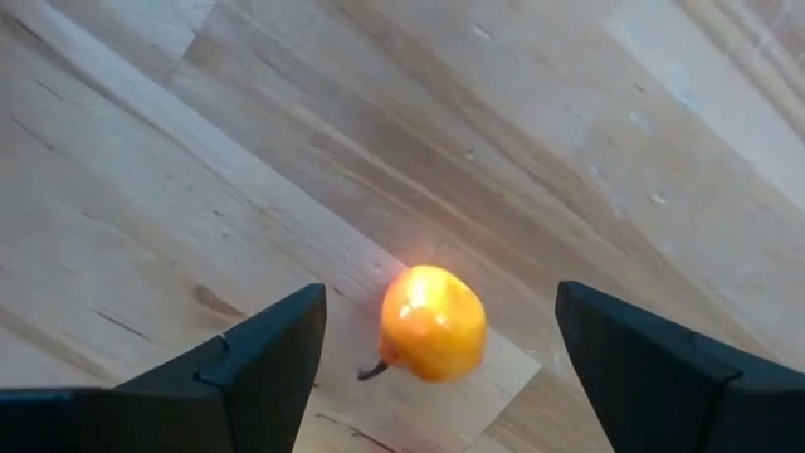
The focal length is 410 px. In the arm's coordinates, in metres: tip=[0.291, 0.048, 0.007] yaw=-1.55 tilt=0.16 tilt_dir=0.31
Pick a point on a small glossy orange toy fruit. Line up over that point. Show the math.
Small glossy orange toy fruit: at (433, 322)
Where the gripper would land: (451, 297)
Offset right in the image ≈ -0.004 m
Offset up in the image ≈ -0.004 m
Image right, in the arm's axes = (cos(yaw), sin(yaw)) = (cos(-1.55), sin(-1.55)) = (0.021, -1.000)
Image up, in the arm's axes = (-sin(yaw), cos(yaw)) = (1.000, 0.021)
Move = offset right × image right + offset up × image up = -0.004 × (0.021, -1.000) + (-0.004) × (1.000, 0.021) = (-0.004, 0.004) m
New position = tip + move = (0.291, 0.048) + (-0.004, 0.004) = (0.287, 0.052) m
Distance to move = √((-0.004)² + 0.004²) = 0.006 m
Lined up before moving (within 0.02 m)? 0.006 < 0.02, so yes
